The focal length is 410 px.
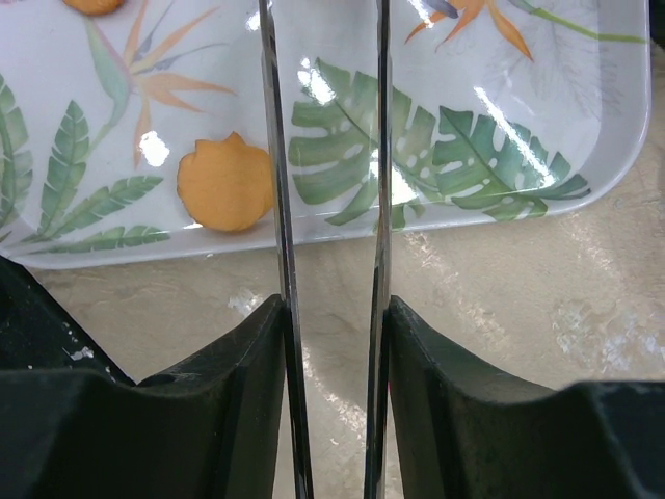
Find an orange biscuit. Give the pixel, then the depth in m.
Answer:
(223, 187), 0.175 m

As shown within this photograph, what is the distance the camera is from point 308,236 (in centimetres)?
18.1

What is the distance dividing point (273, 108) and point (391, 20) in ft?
0.21

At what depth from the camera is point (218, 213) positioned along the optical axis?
17.5 cm

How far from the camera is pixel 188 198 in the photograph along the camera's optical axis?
0.17 meters

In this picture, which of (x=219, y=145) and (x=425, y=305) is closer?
(x=219, y=145)

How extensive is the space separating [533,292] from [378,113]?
0.372ft

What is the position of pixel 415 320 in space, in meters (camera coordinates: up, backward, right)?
(-0.018, -0.116, 0.021)

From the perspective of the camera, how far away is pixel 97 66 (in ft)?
0.60

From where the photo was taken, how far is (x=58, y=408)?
32mm

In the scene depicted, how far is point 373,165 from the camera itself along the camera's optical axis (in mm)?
189

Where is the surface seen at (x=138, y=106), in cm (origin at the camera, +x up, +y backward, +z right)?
(6.9, -18.6, -9.3)

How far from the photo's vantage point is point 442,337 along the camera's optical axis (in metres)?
0.10

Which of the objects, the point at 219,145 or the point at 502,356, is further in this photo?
the point at 502,356

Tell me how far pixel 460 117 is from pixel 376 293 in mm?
90

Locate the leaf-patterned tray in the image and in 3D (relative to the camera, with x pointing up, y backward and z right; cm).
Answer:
(468, 95), at (7.3, -18.5, 5.8)

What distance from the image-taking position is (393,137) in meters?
0.19

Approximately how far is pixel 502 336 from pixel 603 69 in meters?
0.13
